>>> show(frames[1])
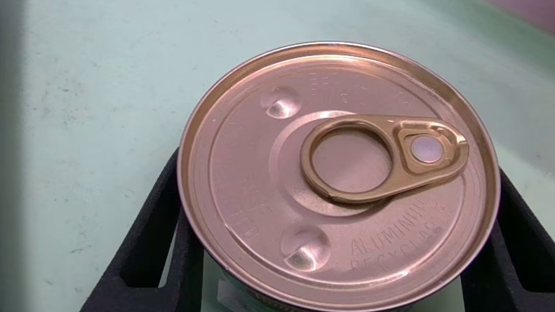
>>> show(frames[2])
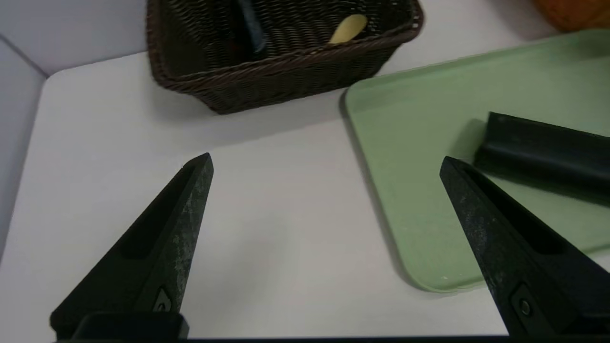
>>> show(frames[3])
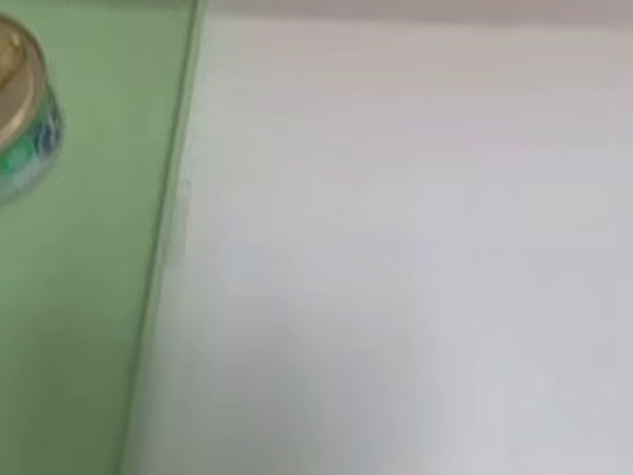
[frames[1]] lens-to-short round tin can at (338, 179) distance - 93 millimeters
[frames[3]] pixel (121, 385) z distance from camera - 332 millimeters
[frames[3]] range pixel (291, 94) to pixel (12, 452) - 168 millimeters
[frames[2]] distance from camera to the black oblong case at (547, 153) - 303 millimeters
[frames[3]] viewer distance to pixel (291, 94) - 383 millimeters
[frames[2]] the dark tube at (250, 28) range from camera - 354 millimeters
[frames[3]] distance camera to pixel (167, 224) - 356 millimeters
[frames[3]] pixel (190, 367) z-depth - 336 millimeters
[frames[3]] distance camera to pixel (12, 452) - 322 millimeters
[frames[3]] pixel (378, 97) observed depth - 382 millimeters
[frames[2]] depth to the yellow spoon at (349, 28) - 431 millimeters
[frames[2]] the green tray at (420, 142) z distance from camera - 365 millimeters
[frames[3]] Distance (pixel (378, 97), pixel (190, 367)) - 127 millimeters
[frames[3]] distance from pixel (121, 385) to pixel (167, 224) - 62 millimeters
